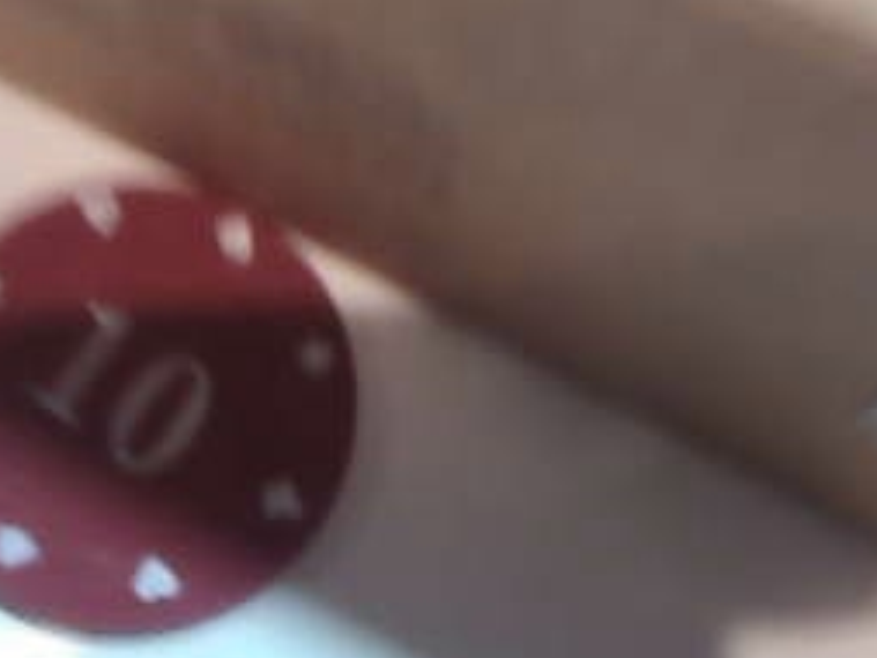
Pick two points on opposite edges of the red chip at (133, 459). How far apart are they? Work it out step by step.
Real size ≈ 3.8 cm
Opposite edges: (133, 185), (133, 635)
Apparent size = 635 - 185 = 450 px
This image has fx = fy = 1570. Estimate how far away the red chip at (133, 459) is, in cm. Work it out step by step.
Depth = focal length × real size / apparent size = 1570 × 3.8 / 450 = 13.3 cm
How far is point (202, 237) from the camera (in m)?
0.14
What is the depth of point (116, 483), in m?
0.13
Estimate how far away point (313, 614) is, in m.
0.13
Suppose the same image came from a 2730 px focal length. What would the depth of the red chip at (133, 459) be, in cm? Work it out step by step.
Depth = focal length × real size / apparent size = 2730 × 3.8 / 450 = 23.1 cm
